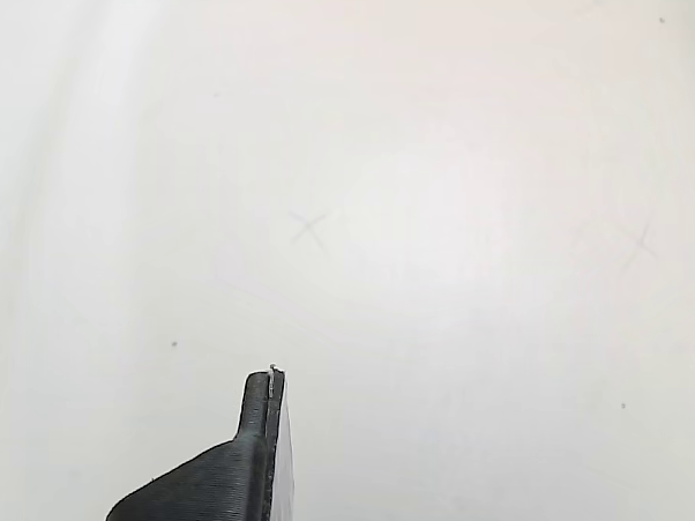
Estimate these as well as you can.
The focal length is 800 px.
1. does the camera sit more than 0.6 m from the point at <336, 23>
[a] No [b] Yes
a
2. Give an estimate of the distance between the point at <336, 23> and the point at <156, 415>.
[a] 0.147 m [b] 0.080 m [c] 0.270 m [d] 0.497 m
a
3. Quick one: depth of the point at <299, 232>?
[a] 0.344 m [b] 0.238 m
b
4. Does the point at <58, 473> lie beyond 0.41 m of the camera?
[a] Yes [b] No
b
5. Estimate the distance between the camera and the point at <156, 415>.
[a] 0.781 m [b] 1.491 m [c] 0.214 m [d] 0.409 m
c
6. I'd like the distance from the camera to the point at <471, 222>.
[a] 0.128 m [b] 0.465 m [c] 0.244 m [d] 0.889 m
c
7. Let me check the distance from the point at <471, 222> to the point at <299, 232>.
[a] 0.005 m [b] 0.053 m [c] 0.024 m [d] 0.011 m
b
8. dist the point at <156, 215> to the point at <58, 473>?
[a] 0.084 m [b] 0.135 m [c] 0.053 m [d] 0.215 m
a
